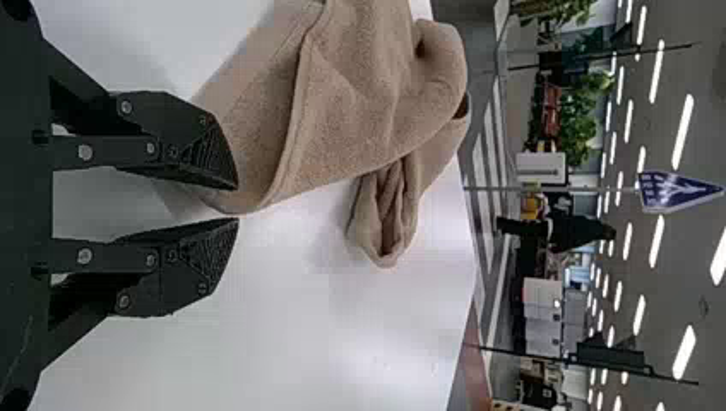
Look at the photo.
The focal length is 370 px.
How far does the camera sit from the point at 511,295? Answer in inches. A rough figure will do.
Its depth is about 300 inches.

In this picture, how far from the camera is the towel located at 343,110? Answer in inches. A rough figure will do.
Depth: 11 inches.

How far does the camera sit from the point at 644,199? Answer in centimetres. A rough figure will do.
I'd say 278 centimetres.

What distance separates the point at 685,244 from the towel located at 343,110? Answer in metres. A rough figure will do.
Around 6.90 metres.

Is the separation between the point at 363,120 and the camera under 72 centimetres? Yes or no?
yes

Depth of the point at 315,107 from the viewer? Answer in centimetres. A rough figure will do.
Depth: 27 centimetres.

